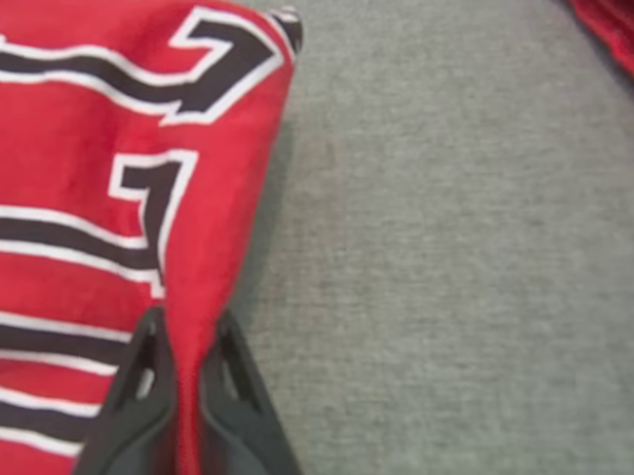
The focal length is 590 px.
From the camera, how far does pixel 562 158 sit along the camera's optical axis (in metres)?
0.158

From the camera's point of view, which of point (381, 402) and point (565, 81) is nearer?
point (381, 402)

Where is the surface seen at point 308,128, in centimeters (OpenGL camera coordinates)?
(-0.3, 2.9, -16.2)

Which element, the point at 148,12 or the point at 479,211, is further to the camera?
the point at 479,211

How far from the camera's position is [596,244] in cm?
14.1

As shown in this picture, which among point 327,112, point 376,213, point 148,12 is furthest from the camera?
point 327,112

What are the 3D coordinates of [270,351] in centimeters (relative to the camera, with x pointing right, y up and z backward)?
(-1.0, -2.3, -12.0)

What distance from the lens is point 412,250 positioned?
5.41 inches

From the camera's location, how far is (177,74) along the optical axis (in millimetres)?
113

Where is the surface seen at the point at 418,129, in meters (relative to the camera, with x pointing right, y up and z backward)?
(0.025, 0.028, -0.162)

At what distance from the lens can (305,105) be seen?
0.551 feet

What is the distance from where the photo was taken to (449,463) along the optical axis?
0.109m

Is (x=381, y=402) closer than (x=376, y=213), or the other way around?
(x=381, y=402)

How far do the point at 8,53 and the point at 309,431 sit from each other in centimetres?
9.0

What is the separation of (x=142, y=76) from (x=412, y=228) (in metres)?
0.069

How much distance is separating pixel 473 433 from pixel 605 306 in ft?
0.135

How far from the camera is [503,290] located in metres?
0.132

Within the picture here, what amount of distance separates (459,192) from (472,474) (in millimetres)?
67

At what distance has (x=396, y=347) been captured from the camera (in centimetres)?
12.2

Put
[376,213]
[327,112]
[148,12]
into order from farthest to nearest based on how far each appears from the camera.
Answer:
1. [327,112]
2. [376,213]
3. [148,12]

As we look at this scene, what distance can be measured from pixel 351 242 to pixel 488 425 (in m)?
0.048

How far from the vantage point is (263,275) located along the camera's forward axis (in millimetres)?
131
